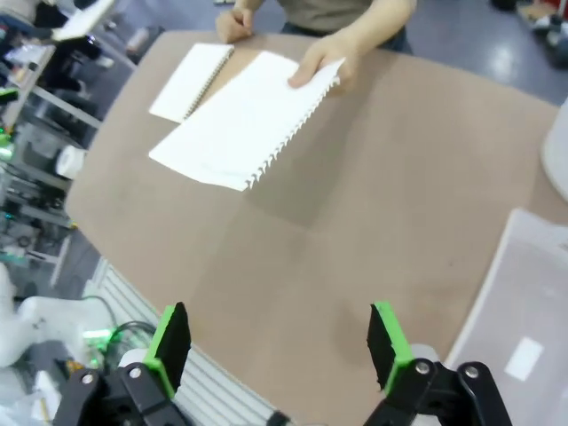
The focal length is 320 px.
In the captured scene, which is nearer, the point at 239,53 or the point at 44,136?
the point at 239,53

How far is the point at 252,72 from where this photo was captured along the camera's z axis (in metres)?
0.38

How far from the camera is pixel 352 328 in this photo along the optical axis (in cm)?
40.3

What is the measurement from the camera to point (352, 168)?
0.46m

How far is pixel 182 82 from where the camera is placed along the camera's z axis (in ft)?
2.20

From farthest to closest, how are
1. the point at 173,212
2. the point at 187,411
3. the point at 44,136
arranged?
1. the point at 44,136
2. the point at 187,411
3. the point at 173,212

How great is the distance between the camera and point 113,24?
308.3 centimetres

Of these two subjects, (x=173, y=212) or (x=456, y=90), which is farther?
(x=173, y=212)

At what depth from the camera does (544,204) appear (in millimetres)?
334

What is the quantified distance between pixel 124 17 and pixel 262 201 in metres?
3.92

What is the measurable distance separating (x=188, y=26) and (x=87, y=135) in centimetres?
132.1

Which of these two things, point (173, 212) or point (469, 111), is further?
point (173, 212)

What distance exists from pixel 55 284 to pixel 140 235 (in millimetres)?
2235

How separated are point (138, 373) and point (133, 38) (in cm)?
229.5

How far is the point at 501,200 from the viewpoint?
0.36m

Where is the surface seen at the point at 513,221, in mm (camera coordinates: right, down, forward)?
(251, 1, 293)

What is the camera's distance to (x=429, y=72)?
0.45 meters

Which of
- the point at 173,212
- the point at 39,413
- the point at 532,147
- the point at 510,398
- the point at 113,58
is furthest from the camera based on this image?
the point at 113,58

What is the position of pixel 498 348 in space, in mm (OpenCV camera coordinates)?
(264, 158, 316)

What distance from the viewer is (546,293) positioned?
1.002 ft

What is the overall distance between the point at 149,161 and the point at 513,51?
5.875ft

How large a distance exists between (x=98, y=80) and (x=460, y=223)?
11.538ft

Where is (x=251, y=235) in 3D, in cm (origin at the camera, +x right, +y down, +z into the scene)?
(-5.2, 2.3, 50.0)
